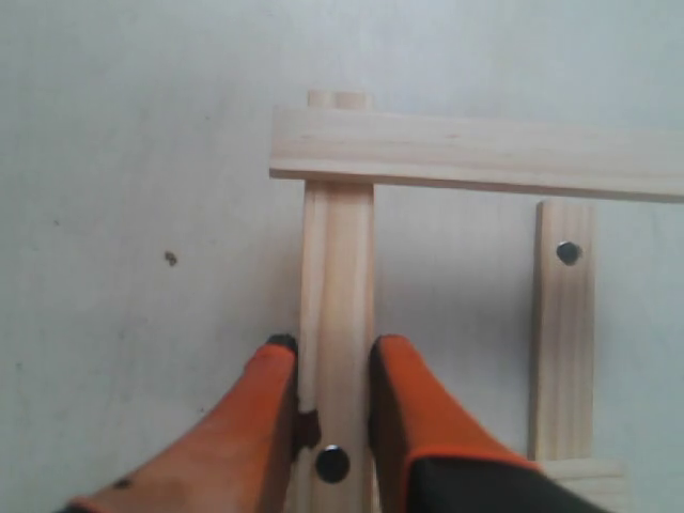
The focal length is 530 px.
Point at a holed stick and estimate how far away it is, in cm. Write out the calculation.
Pixel: (562, 321)
Endpoints: (533, 329), (593, 331)
Span in pixels = √((593 - 533)² + (331 - 329)²) = 60 px
Real span ≈ 2.0 cm
Depth = focal length · real span / span in pixels = 530 · 2.0 / 60 = 17.7 cm
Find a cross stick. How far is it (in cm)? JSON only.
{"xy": [470, 155], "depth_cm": 10.5}
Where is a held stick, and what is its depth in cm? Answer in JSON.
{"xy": [339, 267], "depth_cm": 10.7}
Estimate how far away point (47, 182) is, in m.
0.181
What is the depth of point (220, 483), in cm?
6.2
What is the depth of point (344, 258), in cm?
10.8
